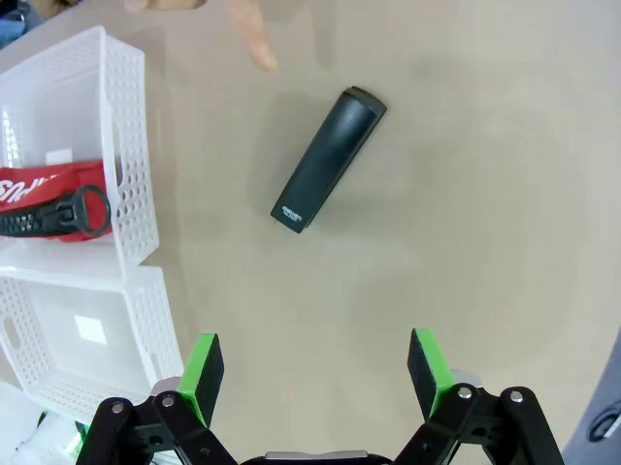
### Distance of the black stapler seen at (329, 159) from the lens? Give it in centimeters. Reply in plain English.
I'd say 23.0 cm.

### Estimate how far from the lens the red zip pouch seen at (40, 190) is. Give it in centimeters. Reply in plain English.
Roughly 23.6 cm from the viewpoint.

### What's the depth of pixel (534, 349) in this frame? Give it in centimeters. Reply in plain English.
Estimated at 30.0 cm.

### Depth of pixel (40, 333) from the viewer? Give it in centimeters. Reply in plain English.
Looks like 40.5 cm.

